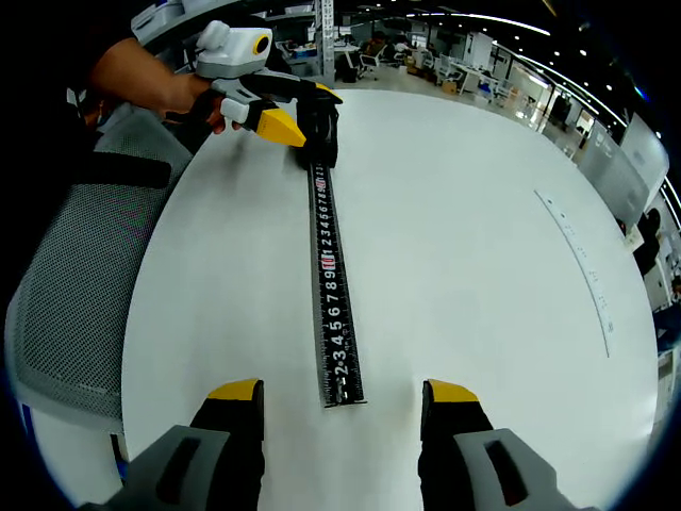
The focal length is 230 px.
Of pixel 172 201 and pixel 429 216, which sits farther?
pixel 172 201

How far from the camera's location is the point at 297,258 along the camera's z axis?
0.185 meters

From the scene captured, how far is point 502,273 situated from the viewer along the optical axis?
0.577 feet

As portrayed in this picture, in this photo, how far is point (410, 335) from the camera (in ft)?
0.501

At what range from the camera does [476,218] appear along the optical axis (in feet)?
0.680

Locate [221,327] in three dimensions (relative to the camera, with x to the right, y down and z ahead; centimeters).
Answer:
(-9.6, 4.4, 15.5)

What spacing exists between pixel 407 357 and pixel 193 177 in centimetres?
35.4

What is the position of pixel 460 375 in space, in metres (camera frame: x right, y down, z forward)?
(0.085, 0.076, 0.136)

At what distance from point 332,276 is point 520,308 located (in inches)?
6.85

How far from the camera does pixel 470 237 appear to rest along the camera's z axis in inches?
7.68

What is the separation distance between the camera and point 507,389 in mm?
126

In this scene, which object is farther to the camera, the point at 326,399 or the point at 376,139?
the point at 376,139

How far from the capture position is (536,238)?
197mm

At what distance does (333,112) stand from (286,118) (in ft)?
0.307

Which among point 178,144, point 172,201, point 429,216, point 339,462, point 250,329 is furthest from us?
point 178,144

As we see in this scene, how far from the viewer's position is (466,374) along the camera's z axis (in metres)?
0.136

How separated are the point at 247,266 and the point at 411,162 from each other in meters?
0.225
